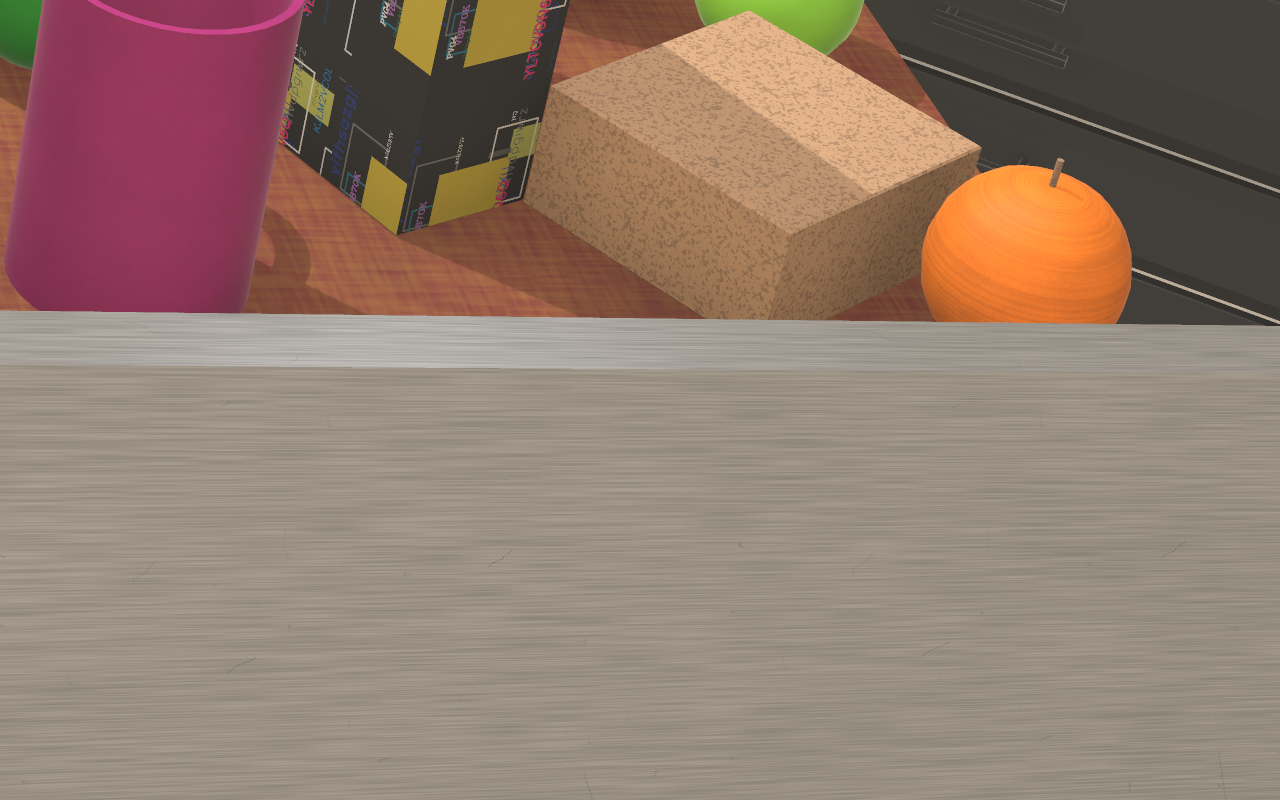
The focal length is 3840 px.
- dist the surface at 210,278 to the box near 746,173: 0.2m
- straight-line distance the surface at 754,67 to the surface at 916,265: 0.1m
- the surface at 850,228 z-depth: 1.3m
